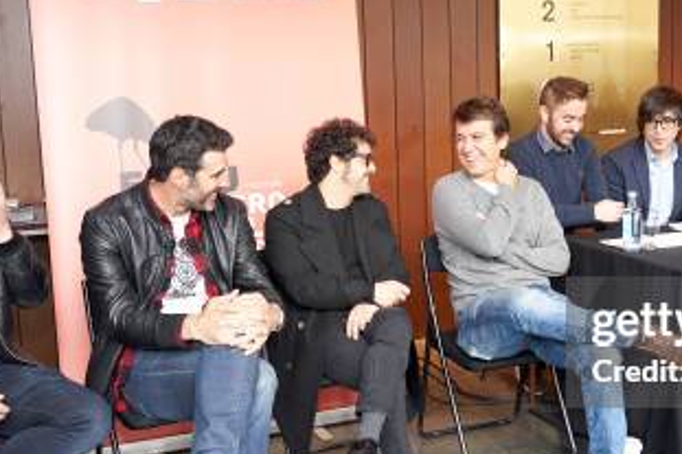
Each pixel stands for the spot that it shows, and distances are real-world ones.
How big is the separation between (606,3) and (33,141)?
9.79 feet

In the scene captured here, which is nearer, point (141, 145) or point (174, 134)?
point (174, 134)

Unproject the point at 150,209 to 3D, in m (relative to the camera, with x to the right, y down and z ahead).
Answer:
(-0.57, -0.05, 2.97)

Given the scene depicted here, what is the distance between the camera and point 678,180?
3812 millimetres

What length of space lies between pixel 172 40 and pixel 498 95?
205 centimetres

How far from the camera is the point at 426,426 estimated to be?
3812 mm

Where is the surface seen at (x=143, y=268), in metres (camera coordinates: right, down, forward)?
(-0.58, 0.12, 2.95)

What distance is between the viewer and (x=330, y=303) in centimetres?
305

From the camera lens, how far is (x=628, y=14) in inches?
204

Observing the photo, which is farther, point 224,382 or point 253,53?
point 253,53

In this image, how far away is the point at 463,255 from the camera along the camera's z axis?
3329 mm

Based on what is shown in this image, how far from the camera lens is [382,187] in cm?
492

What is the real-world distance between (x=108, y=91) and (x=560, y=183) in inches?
68.8

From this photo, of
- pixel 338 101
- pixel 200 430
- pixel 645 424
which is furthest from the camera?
pixel 338 101

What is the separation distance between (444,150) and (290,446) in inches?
92.0

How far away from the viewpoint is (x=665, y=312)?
2.91m

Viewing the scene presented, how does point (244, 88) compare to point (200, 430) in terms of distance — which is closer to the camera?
point (200, 430)

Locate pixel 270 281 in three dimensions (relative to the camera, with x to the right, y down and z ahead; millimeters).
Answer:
(-222, 175, 3170)

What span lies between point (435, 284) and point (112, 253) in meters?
2.48

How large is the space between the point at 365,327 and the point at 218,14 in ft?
4.45

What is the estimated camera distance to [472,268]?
3296 mm

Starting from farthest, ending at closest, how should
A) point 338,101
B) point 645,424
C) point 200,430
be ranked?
point 338,101, point 645,424, point 200,430

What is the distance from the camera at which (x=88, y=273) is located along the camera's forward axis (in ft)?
9.67
